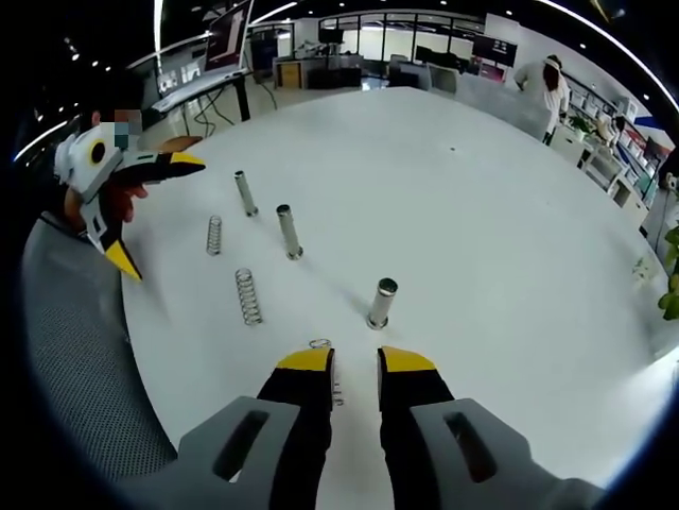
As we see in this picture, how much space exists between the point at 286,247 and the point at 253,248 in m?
0.046

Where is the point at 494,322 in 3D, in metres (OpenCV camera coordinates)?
(0.134, 0.065, 0.165)

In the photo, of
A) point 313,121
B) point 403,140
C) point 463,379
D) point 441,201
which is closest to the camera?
point 463,379

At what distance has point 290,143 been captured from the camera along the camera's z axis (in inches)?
15.14

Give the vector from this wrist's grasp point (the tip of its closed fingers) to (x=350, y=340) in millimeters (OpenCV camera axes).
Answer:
(-2, 6, 37)

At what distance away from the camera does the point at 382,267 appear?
206mm

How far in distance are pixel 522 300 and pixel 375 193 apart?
21.6 centimetres

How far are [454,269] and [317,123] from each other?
43.9 centimetres

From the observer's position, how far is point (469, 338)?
0.158 m

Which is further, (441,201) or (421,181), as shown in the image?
(421,181)

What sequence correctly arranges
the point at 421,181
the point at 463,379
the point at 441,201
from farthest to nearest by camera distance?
the point at 421,181, the point at 441,201, the point at 463,379

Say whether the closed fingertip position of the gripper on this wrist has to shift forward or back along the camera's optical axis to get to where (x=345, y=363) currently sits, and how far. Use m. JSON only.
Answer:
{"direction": "forward", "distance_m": 0.025}

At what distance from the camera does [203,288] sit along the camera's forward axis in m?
0.188

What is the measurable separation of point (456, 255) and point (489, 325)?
8.1cm

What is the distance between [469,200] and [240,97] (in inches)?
33.40

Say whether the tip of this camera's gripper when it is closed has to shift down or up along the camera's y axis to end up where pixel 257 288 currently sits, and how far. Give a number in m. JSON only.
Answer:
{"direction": "up", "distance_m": 0.028}

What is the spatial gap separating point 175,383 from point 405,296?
22.2 centimetres

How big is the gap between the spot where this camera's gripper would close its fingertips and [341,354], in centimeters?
3.4

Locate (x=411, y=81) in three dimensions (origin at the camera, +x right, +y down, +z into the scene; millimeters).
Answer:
(1107, -2962, 2984)

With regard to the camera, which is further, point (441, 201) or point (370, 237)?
point (441, 201)

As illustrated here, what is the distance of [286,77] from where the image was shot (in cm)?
356.9

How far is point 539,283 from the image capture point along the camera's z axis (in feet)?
0.617

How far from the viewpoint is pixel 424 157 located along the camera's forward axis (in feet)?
1.159

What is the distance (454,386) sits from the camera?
13.4cm

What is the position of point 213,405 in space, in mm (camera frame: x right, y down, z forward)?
(-104, 120, 121)

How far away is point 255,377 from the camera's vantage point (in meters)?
0.140

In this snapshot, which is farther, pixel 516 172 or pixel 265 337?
pixel 516 172
